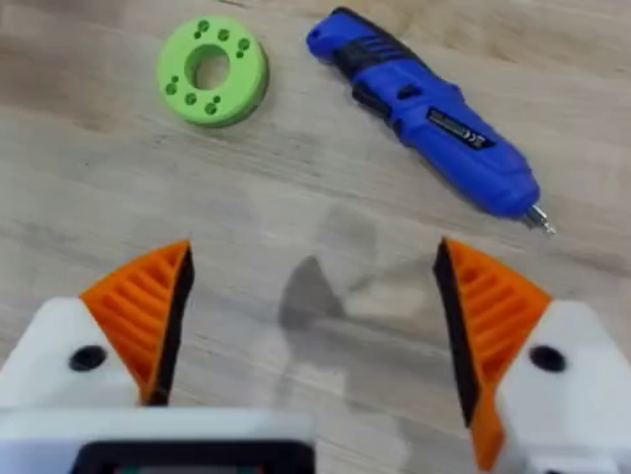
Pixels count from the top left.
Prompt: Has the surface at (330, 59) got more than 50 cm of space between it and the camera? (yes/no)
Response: no

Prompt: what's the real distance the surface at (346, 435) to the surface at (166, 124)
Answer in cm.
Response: around 29.1 cm

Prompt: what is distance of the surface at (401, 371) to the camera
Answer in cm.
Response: around 36.6 cm

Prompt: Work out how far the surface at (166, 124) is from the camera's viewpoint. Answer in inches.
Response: around 15.9 in

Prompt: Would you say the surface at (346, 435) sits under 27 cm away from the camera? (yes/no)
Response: no

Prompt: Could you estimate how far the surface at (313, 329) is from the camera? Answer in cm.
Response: around 37.7 cm

